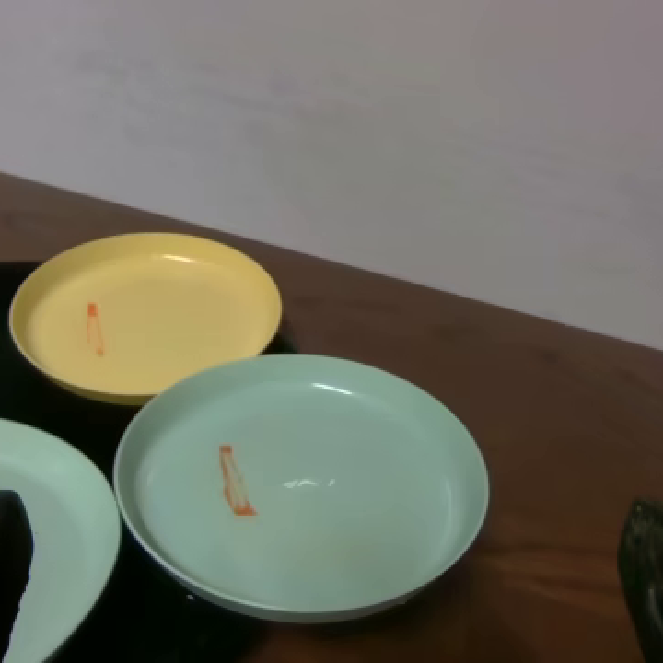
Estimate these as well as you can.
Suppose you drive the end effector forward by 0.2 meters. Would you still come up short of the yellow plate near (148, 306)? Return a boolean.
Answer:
True
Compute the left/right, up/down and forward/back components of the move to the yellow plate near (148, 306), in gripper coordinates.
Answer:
Left: 12.6 centimeters, down: 9.6 centimeters, forward: 33.3 centimeters
